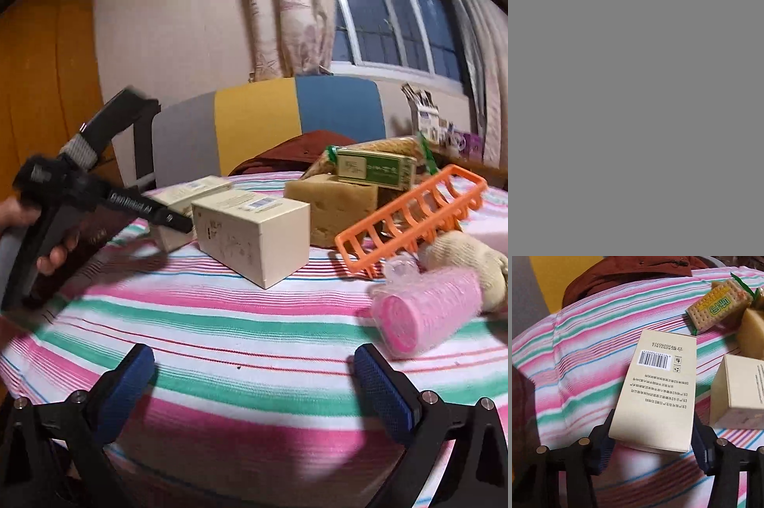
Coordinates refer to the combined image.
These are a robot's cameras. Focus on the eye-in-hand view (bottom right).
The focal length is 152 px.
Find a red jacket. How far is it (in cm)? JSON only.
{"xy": [631, 267], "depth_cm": 31.4}
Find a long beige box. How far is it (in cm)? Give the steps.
Pixel: (658, 387)
Edge pixels: (622, 386), (695, 396)
Size in pixels = √((695 - 622)² + (396 - 386)²) = 74 px
Real size ≈ 4.8 cm
Distance = focal length · real size / size in pixels = 152 · 4.8 / 74 = 9.9 cm
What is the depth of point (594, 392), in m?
0.160
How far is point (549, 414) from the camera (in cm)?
15.1
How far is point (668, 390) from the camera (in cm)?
9.6
